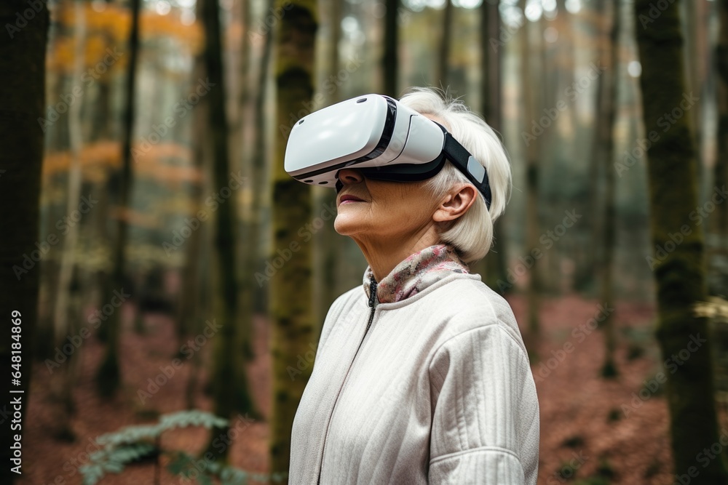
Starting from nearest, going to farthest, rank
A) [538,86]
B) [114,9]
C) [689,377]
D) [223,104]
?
[689,377], [223,104], [114,9], [538,86]

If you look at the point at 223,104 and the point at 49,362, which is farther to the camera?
the point at 49,362

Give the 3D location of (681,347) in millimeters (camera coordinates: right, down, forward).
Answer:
(1761, 586, 2834)

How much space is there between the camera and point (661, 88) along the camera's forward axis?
290 cm

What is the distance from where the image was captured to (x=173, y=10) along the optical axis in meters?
11.0

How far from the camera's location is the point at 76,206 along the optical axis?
26.3ft

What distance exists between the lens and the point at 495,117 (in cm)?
874

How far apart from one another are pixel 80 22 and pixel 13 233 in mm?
7493

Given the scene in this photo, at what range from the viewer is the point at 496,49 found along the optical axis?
30.3 feet

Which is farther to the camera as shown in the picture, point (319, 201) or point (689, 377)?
point (319, 201)

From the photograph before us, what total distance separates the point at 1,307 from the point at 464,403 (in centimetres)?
202

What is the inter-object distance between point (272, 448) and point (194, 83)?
8672mm

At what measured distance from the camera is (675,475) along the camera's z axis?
2893 mm

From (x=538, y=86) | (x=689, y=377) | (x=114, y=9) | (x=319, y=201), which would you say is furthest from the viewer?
(x=538, y=86)

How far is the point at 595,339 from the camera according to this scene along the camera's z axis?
11.4 metres

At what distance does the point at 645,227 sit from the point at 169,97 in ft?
87.5

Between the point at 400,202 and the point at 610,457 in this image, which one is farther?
the point at 610,457

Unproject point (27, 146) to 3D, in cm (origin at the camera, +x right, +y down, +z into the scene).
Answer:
(-145, -41, 219)

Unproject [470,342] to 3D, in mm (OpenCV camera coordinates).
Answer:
(240, 226, 1149)

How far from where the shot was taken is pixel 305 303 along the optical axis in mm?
3277

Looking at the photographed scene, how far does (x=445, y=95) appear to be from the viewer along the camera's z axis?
1.72 metres

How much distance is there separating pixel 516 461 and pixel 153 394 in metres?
9.42

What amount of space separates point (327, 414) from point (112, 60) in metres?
9.94
